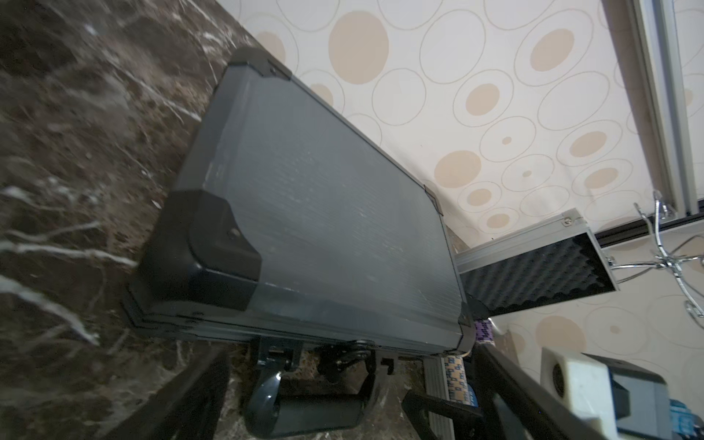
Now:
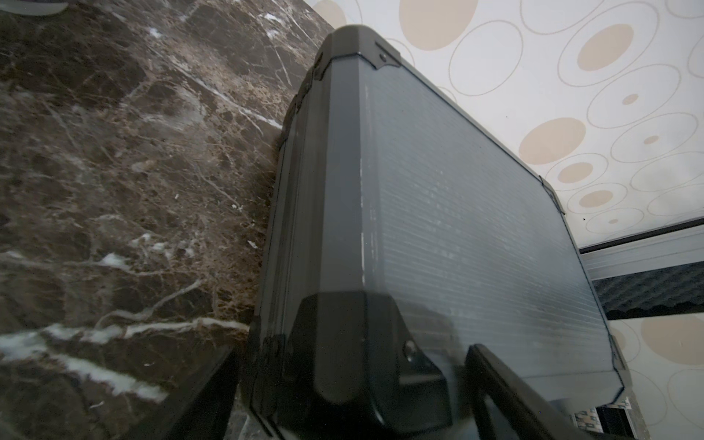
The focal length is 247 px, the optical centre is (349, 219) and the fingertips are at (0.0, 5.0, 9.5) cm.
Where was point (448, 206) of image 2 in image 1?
[308, 174]
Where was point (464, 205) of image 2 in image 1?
[323, 179]
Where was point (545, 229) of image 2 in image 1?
[414, 218]
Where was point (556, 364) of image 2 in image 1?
[389, 296]
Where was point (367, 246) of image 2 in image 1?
[214, 169]
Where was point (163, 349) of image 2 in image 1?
[52, 267]
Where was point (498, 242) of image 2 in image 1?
[352, 210]
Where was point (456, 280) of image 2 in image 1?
[298, 215]
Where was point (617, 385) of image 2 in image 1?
[457, 333]
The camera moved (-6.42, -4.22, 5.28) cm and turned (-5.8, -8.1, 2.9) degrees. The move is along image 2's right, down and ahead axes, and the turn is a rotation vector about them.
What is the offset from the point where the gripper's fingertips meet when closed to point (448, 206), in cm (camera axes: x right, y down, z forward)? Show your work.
Same point in image 1: (308, 174)
Lens distortion: small
Without the rotation = (308, 174) rotated by (5.8, 8.1, -2.9) degrees = (340, 150)
Shift in x = 340 - 448 = -108 px
Pixels from centre = 340 - 349 = -9 px
Depth = (focal length * move right - pixels from centre * move ahead) / shift = (247 * (-6.42) - (-9) * 5.28) / (-108) = (-1585.74 - (-47.52)) / (-108) = -1538.22 / (-108) = 14.2 cm
Right of the camera = (x - centre x) * depth / focal length = (448 - 349) * 14.2 / 247 = 5.7 cm
Down from the camera = (y - centre y) * depth / focal length = (206 - 219) * 14.2 / 247 = -0.7 cm
From the fingertips = (right, down, depth) - fingertips = (5.7, -0.7, 14.2) - (0.0, 5.0, 9.5) = (5.7, -5.7, 4.7) cm
Between the fingers? no
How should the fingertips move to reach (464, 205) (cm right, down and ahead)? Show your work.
Same point in image 1: (323, 179)
Lens distortion: small
Without the rotation = (323, 179) rotated by (5.8, 8.1, -2.9) degrees = (355, 154)
Shift in x = 355 - 464 = -109 px
Pixels from centre = 355 - 349 = 6 px
Depth = (focal length * move right - pixels from centre * move ahead) / shift = (247 * (-6.42) - 6 * 5.28) / (-109) = (-1585.74 - 31.68) / (-109) = -1617.42 / (-109) = 14.8 cm
Right of the camera = (x - centre x) * depth / focal length = (464 - 349) * 14.8 / 247 = 6.9 cm
Down from the camera = (y - centre y) * depth / focal length = (205 - 219) * 14.8 / 247 = -0.8 cm
From the fingertips = (right, down, depth) - fingertips = (6.9, -0.8, 14.8) - (0.0, 5.0, 9.5) = (6.9, -5.8, 5.3) cm
Between the fingers? no
